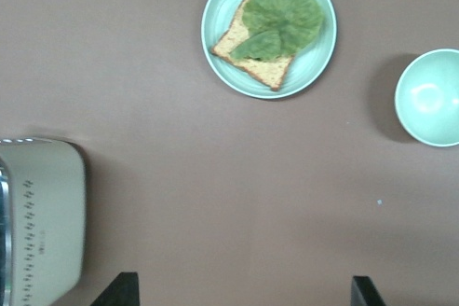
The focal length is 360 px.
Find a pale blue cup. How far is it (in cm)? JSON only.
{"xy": [444, 90], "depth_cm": 54.7}
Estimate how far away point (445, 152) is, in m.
0.56
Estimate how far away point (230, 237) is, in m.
0.59
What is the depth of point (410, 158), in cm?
56.8
